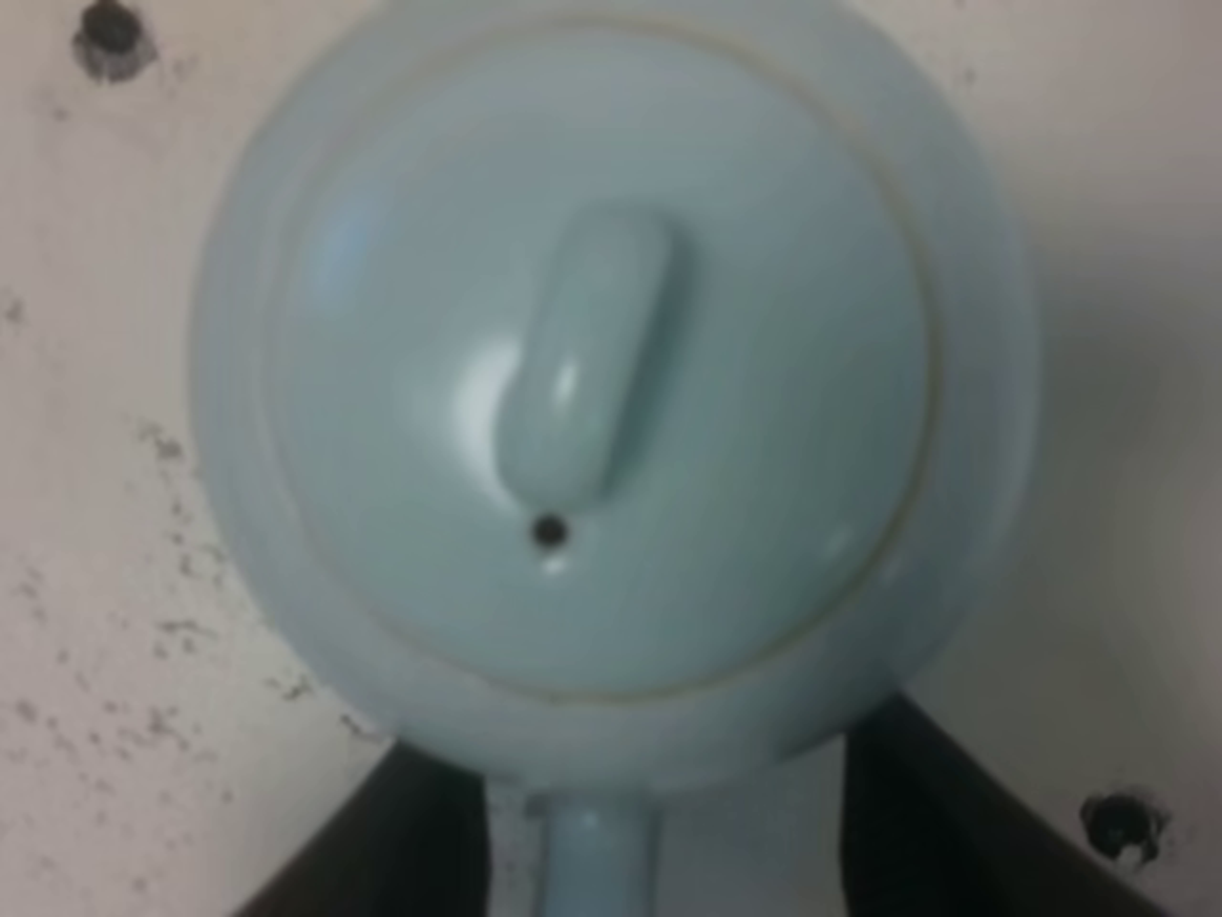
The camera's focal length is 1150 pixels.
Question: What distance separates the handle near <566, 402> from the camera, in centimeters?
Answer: 7 cm.

